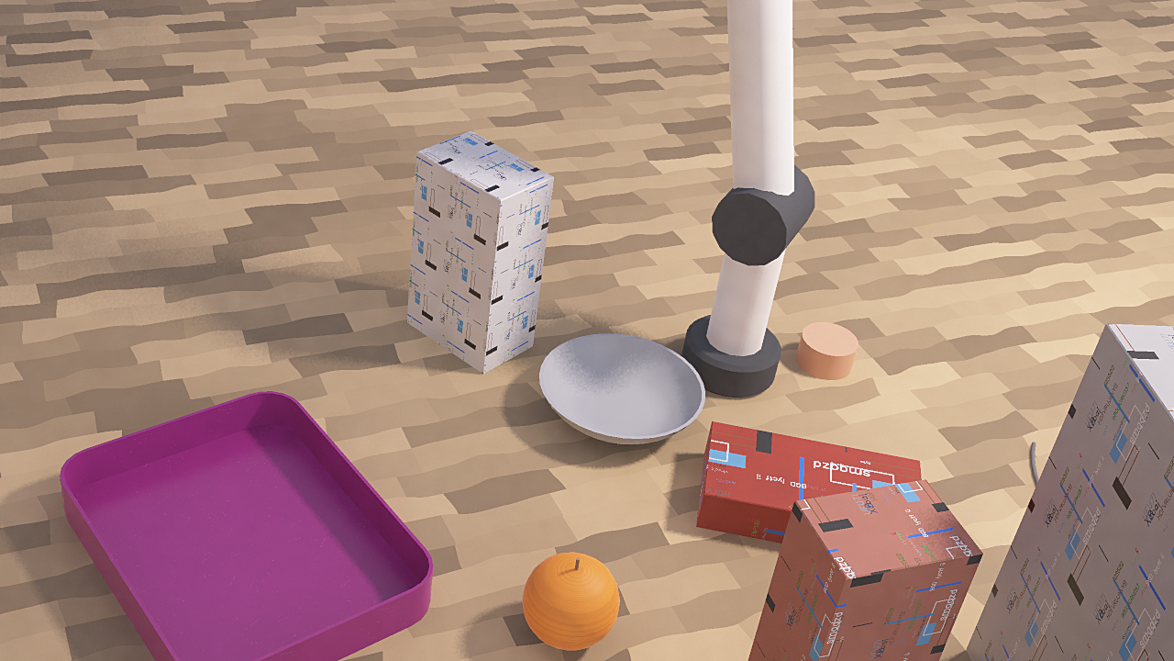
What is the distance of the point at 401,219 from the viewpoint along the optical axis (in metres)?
1.356

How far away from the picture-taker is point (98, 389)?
3.592ft

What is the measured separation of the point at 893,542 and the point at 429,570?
1.043ft

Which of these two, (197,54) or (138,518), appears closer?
(138,518)

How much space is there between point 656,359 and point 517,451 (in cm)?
16.2

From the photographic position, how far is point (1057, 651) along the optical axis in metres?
0.855

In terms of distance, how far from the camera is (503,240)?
1099mm

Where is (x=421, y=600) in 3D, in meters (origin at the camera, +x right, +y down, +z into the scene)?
(-0.113, 0.185, 0.931)

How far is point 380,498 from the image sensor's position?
0.985m

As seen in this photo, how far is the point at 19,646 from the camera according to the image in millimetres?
883

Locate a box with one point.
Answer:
[477,249]

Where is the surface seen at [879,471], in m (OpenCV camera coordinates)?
(0.232, 0.112, 1.079)

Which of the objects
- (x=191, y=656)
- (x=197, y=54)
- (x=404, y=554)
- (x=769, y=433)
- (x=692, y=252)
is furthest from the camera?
(x=197, y=54)

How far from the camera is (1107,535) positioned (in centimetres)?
80.3

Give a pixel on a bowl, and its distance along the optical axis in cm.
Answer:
(622, 388), 117.4 cm

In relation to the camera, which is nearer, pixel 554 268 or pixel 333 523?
pixel 333 523

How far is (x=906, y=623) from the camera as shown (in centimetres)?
83.2

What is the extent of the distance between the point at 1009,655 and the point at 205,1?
127.1 centimetres

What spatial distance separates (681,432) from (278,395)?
1.088 ft
